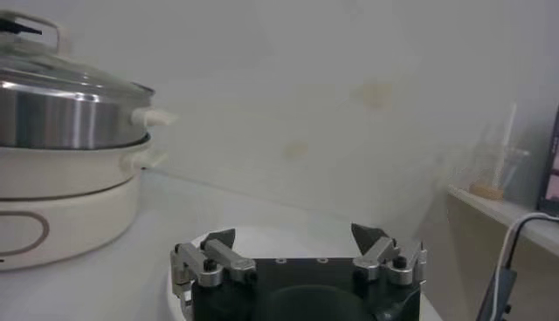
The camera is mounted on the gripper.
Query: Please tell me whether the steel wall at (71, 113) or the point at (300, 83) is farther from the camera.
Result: point at (300, 83)
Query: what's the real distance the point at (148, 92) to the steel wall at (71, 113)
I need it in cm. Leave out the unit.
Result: 11.3
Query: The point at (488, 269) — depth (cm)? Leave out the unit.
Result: 79.6
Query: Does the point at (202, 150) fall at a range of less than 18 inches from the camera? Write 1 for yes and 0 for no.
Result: 0
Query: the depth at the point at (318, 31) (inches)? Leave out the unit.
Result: 25.7
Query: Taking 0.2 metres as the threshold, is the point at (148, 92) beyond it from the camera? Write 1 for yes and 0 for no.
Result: 1
